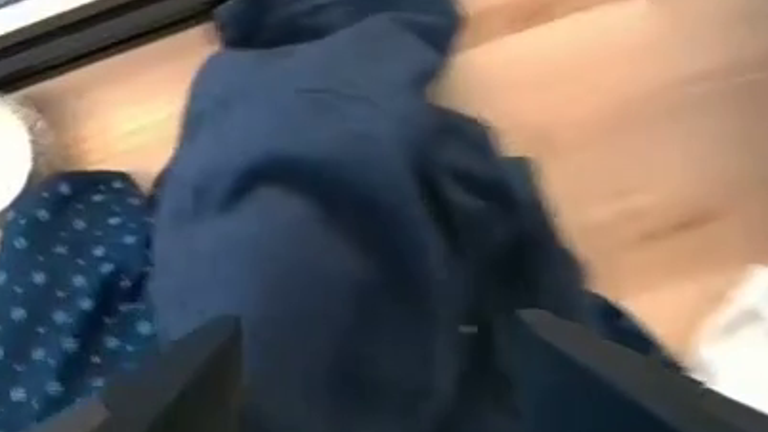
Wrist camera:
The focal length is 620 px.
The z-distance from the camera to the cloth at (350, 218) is 0.21 m.
